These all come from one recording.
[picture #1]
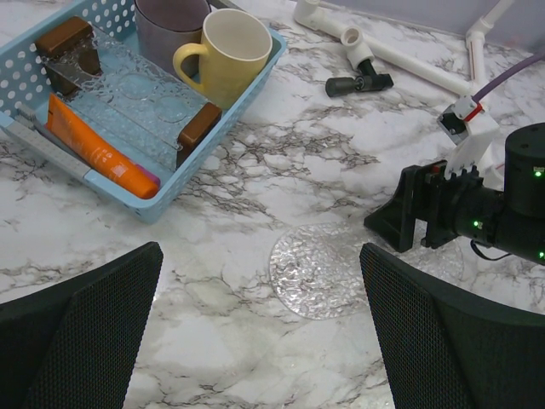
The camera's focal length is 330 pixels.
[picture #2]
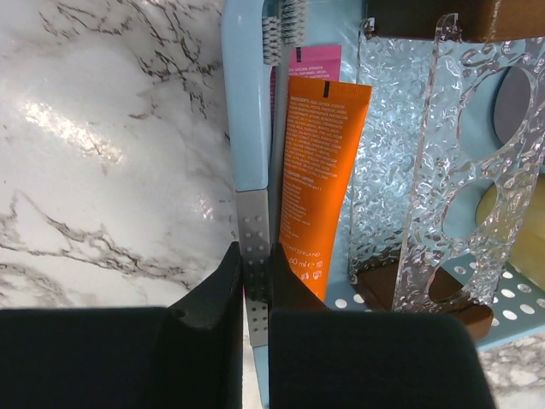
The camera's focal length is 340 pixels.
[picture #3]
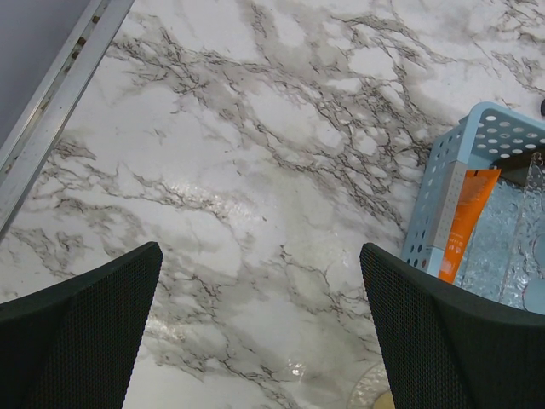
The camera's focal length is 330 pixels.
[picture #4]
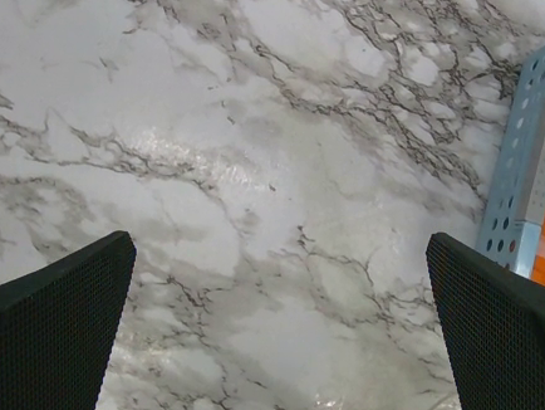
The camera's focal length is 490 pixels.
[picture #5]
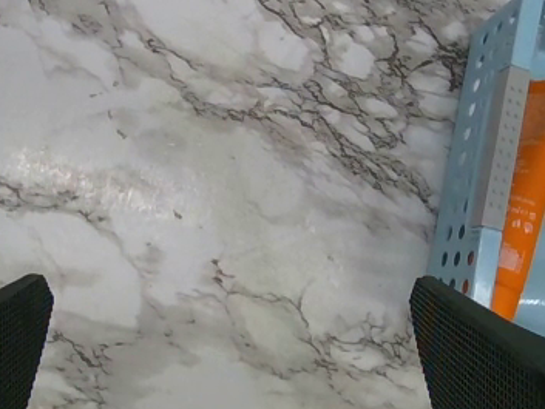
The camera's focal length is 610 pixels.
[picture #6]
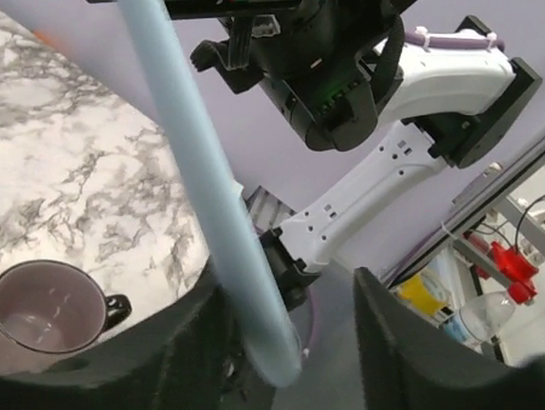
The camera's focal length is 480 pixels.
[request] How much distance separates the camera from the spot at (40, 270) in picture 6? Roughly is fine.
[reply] 419 mm.
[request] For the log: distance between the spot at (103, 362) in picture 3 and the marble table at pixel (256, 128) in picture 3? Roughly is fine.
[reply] 287 mm.
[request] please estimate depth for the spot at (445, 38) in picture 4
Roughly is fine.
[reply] 352 mm.
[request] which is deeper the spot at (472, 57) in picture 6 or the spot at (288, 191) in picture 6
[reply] The spot at (288, 191) in picture 6.
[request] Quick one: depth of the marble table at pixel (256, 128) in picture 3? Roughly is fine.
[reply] 354 mm.
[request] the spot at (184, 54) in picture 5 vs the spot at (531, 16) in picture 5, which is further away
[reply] The spot at (184, 54) in picture 5.
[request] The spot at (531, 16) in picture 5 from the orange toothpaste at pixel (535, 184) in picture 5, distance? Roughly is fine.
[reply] 85 mm.
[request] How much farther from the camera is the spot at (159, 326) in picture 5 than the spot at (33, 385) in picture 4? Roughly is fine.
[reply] 225 mm.
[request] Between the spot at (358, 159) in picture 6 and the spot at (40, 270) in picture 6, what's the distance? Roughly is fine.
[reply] 554 mm.
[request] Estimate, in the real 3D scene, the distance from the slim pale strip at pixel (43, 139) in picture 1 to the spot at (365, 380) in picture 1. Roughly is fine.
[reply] 414 mm.
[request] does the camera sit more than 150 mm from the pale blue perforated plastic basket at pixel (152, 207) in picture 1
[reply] Yes.
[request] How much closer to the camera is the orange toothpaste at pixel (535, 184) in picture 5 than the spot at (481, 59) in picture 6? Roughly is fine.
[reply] 60 mm.
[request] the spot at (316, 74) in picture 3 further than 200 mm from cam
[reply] Yes.
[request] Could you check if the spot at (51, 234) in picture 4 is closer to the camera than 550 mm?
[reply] Yes.
